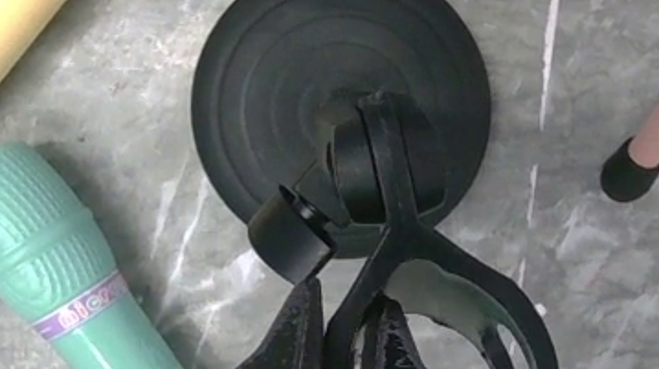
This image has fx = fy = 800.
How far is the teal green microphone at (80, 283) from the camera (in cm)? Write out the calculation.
Physical span ≈ 3.8 cm
Endpoints: (24, 321), (114, 261)
Span in the image = √((114 - 24)² + (321 - 261)²) = 108 px
Depth = focal length × physical span / span in the image = 800 × 3.8 / 108 = 28.1 cm
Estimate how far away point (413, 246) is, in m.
0.133
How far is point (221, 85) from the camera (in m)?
0.301
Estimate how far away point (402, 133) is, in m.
0.136
